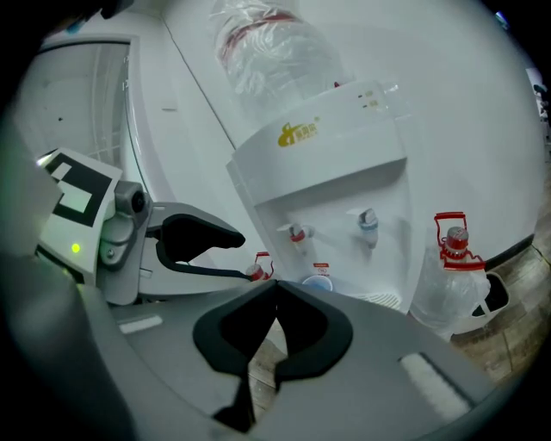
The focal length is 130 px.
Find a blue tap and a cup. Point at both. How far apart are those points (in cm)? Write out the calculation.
Blue tap: pixel (368, 220), depth ≈ 14.4 cm
Cup: pixel (318, 282), depth ≈ 29.3 cm
Difference across the image ≈ 15.8 cm
Depth difference = 29.3 - 14.4 = 14.9 cm
Total distance = sqrt(difference across the image^2 + depth difference^2) = sqrt(15.8^2 + 14.9^2) = 21.7 cm
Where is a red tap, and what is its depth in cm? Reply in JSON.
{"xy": [298, 232], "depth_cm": 20.3}
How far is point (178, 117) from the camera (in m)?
0.518
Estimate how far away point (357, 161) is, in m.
0.134
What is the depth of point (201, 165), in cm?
61.3
